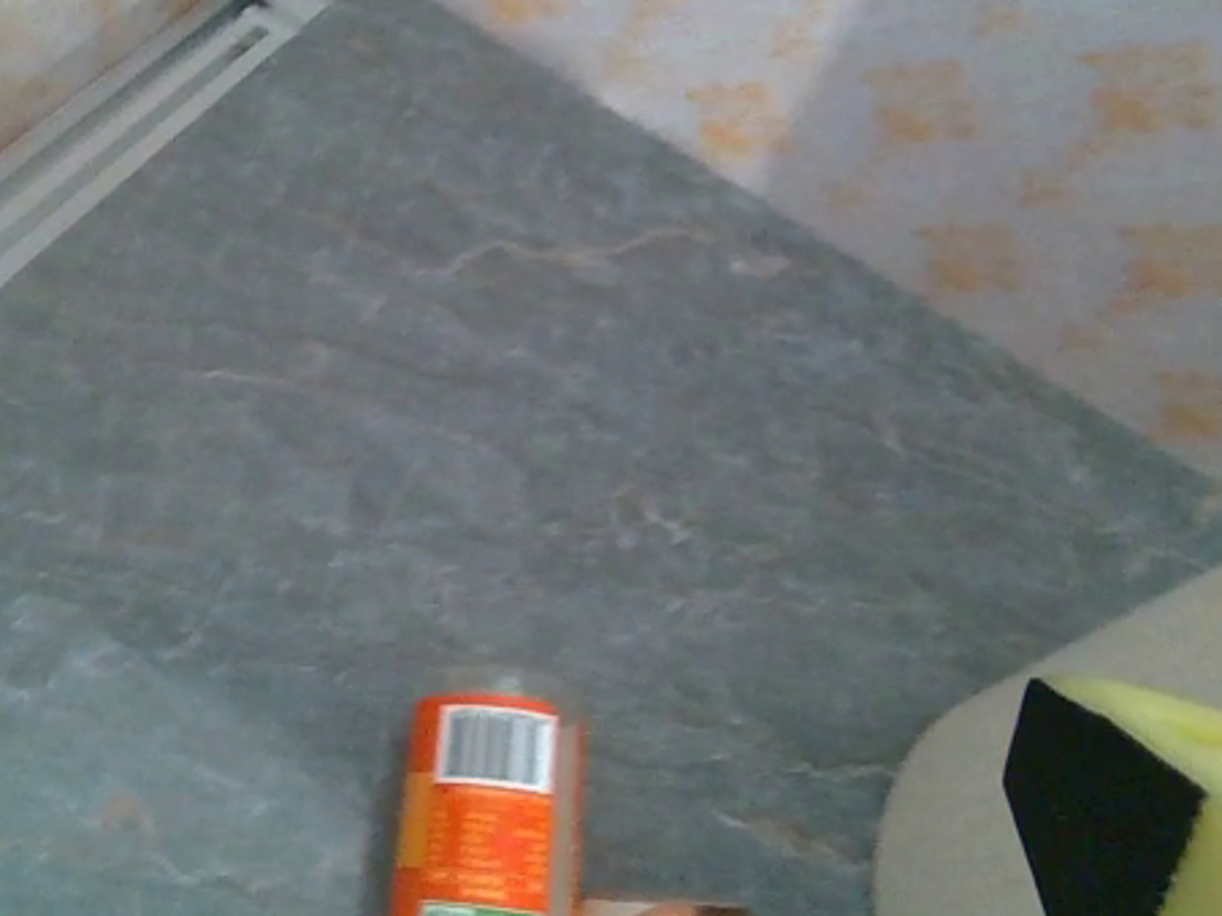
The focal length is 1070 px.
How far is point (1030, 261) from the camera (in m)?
0.542
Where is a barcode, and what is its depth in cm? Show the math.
Location: (491, 746)
Edges: (439, 741), (552, 753)
Apparent size = √((552 − 439)² + (753 − 741)²) = 114 px
Actual size ≈ 3.6 cm
Depth = focal length × actual size / apparent size = 1070 × 3.6 / 114 = 33.8 cm
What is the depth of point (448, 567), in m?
0.429
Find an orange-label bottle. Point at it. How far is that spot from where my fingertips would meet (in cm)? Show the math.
Where the fingertips would meet: at (482, 735), depth ≈ 9.4 cm
Orange-label bottle: at (478, 873), depth ≈ 31.7 cm
Forward = object depth − fingertip depth = 31.7 − 9.4 = 22.3 cm
Right of the fingertips ≈ 0.2 cm
Down from the fingertips ≈ 12.5 cm
Straight-line distance = √(forward² + right² + down²) = √(22.3² + 0.2² + 12.5²) = 25.6 cm
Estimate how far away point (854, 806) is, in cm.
42.0
